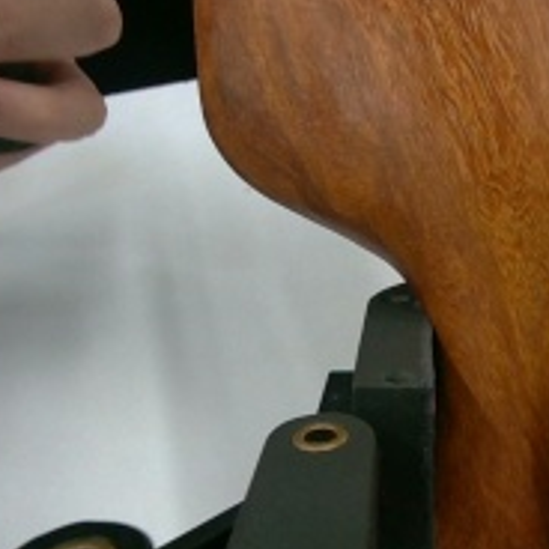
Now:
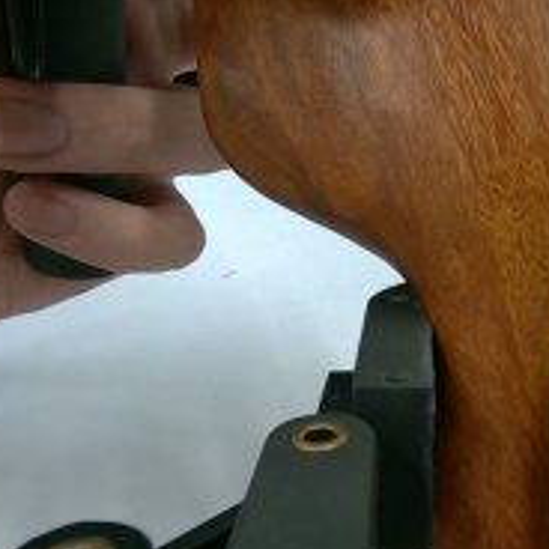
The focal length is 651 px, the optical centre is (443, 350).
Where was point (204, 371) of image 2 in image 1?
[224, 291]
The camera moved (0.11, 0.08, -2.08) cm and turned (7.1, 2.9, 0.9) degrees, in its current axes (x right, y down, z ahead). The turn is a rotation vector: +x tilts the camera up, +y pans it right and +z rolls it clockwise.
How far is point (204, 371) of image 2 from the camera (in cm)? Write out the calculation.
In image 1: (224, 291)
Lens distortion: small
Corrected for the turn = (224, 291) rotated by (-7.1, -2.9, -0.9) degrees = (187, 375)
Parallax in x = 187 - 204 = -17 px
Pixels from centre = 187 - 443 = -256 px
Depth = (focal length * move right - pixels from centre * move ahead) / parallax = (651 * 0.11 - (-256) * (-2.08)) / (-17) = (71.61 - 532.48) / (-17) = -460.87 / (-17) = 27.1 cm
